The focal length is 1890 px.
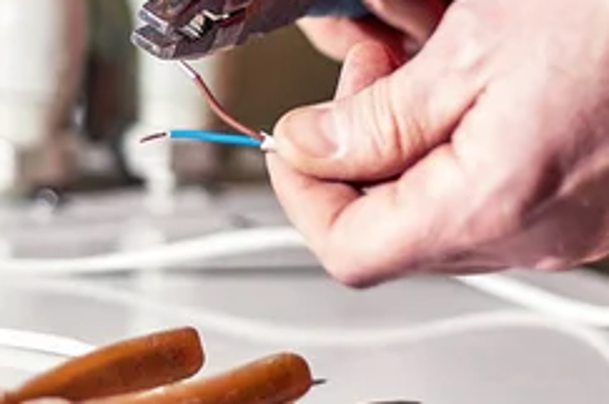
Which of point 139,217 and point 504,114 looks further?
point 139,217

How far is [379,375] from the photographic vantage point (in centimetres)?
66

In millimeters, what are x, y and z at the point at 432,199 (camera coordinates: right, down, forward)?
(35, -1, 529)

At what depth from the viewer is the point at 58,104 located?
0.90m

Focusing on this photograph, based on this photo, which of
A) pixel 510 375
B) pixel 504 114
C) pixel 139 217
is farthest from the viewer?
pixel 139 217

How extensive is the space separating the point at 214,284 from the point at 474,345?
124 mm

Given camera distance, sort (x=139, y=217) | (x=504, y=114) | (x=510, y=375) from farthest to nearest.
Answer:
(x=139, y=217)
(x=510, y=375)
(x=504, y=114)

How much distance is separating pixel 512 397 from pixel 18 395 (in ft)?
0.64

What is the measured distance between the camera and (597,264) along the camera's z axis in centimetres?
105

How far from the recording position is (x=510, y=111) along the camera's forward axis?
0.52 m

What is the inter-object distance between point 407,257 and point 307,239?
0.05 metres

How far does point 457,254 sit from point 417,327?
19cm

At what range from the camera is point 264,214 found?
0.93 m

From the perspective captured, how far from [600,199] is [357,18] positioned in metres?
0.15

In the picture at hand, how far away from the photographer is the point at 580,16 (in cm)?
52

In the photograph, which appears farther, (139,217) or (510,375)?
(139,217)

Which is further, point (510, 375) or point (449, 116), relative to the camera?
point (510, 375)

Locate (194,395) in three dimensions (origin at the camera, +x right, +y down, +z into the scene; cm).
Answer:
(-3, 5, 53)

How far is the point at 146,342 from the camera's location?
562mm

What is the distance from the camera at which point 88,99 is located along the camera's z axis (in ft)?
3.50

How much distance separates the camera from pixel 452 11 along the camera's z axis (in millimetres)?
549

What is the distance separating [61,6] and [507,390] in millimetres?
330

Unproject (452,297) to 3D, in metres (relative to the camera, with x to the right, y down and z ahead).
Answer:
(0.06, 0.04, 0.79)
